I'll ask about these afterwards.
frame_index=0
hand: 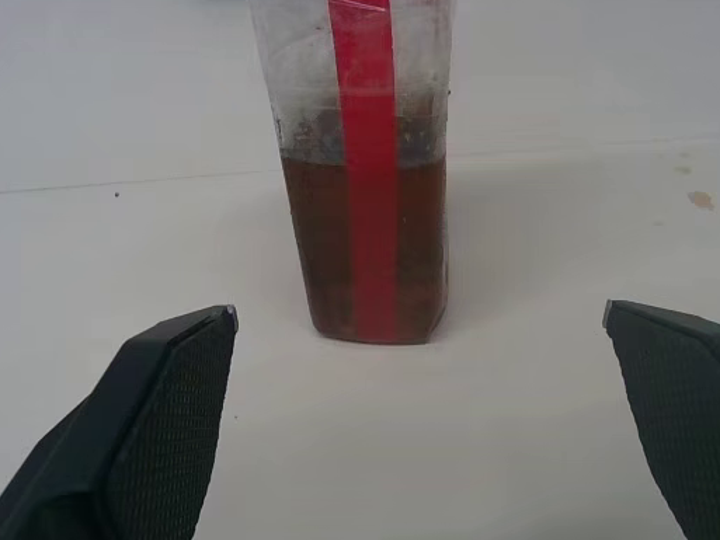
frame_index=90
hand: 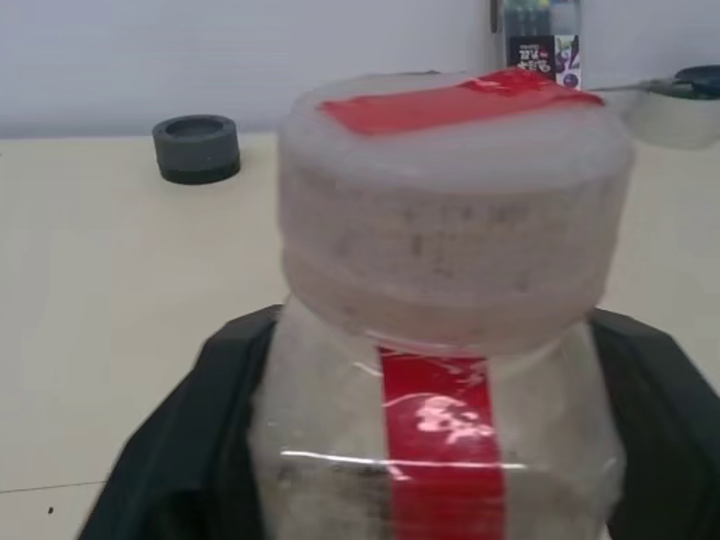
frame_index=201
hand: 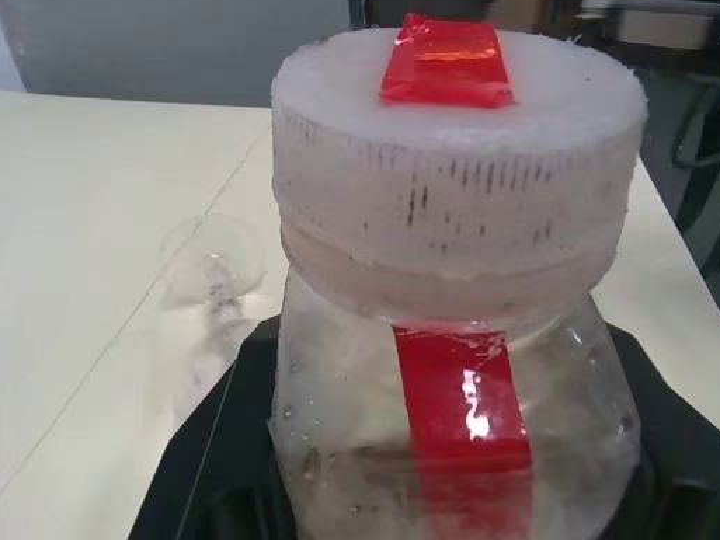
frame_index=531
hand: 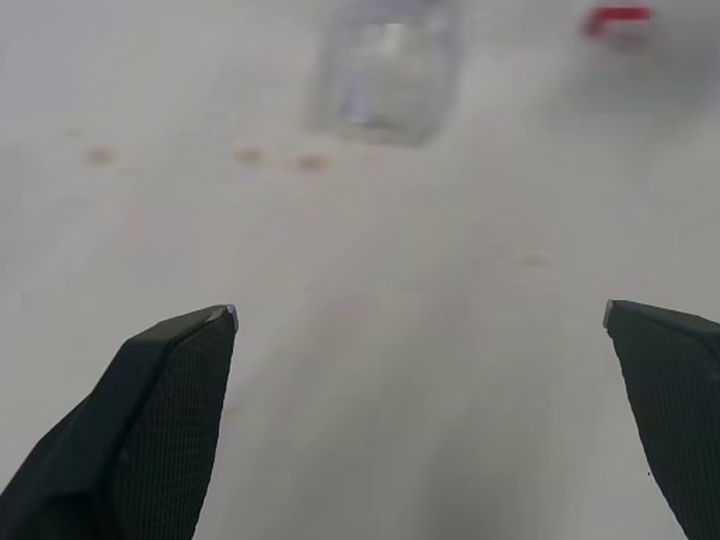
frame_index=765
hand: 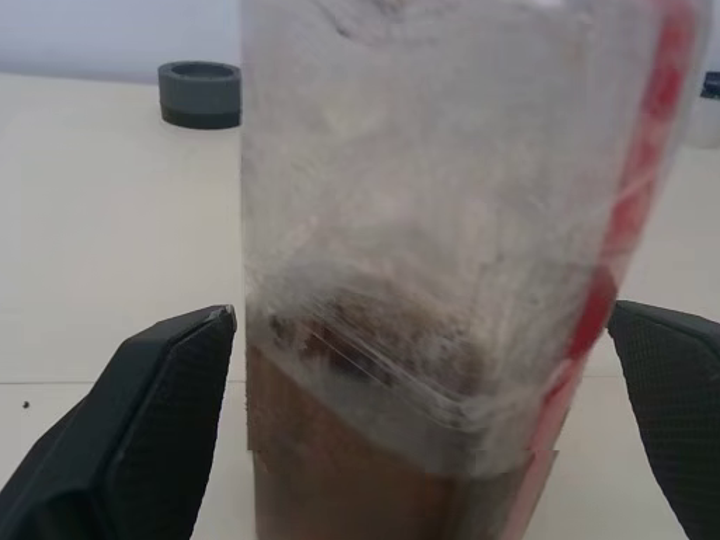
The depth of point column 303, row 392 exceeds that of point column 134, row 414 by 1.3 inches.
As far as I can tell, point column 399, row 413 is 3.3 inches from the camera.
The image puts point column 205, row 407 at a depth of 3.3 inches.
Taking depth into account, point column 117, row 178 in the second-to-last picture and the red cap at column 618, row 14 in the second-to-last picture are 11.4 inches apart.
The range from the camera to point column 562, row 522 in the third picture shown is 2.4 inches.
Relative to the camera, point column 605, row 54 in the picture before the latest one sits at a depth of 11.7 inches.
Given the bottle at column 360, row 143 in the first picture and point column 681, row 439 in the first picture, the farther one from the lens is the bottle at column 360, row 143 in the first picture.
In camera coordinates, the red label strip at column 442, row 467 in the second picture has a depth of 2.4 inches.
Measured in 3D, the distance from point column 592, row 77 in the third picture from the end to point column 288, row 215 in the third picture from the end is 1.5 inches.
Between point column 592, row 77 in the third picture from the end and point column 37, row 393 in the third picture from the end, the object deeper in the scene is point column 37, row 393 in the third picture from the end.
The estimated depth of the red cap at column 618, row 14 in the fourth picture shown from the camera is 12.5 inches.
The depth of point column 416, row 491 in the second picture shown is 2.4 inches.
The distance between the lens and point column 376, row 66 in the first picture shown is 5.1 inches.
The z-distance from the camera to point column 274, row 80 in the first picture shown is 5.3 inches.
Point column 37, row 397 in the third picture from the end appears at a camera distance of 12.5 inches.
